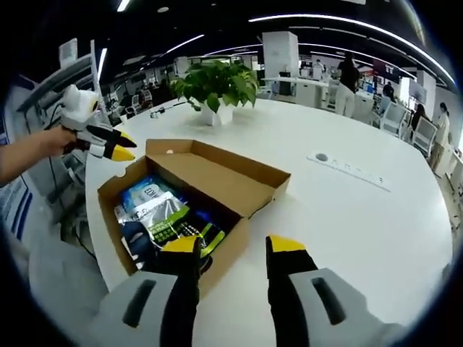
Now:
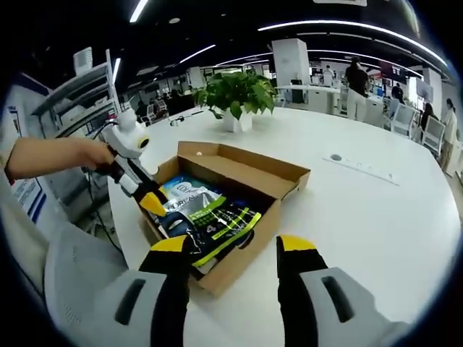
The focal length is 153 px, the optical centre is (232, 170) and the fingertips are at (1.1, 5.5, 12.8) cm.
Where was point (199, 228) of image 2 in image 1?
[159, 244]
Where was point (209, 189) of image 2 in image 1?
[174, 196]
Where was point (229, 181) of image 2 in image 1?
[193, 190]
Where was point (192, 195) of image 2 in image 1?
[157, 202]
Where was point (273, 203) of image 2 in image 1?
[238, 222]
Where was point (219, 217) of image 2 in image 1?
[180, 232]
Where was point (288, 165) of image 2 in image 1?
[266, 168]
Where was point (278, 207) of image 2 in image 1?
[245, 225]
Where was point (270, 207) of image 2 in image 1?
[235, 227]
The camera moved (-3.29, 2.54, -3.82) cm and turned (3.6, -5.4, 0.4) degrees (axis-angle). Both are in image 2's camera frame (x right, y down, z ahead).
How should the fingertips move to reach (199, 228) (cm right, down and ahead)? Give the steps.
Match in image 1: (159, 244)
Lens distortion: too large to triangulate
Depth ≈ 20.7 cm
Right of the camera ≈ -4.7 cm
Down from the camera ≈ 8.4 cm
From the fingertips = (right, down, depth) - fingertips = (-4.7, 8.4, 20.7) - (1.1, 5.5, 12.8) = (-5.8, 2.9, 7.9) cm
Would closing now pinch that exact spot? no
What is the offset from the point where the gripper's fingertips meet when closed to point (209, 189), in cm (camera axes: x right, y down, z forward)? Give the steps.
Match in image 1: (174, 196)
Lens distortion: too large to triangulate
Depth ≈ 30.7 cm
Right of the camera = (x - centre x) · depth / focal length = (209 - 232) · 30.7 / 153 = -4.6 cm
Down from the camera = (y - centre y) · depth / focal length = (189 - 170) · 30.7 / 153 = 3.8 cm
From the fingertips = (right, down, depth) - fingertips = (-4.6, 3.8, 30.7) - (1.1, 5.5, 12.8) = (-5.7, -1.7, 17.9) cm
Would closing now pinch that exact spot? no
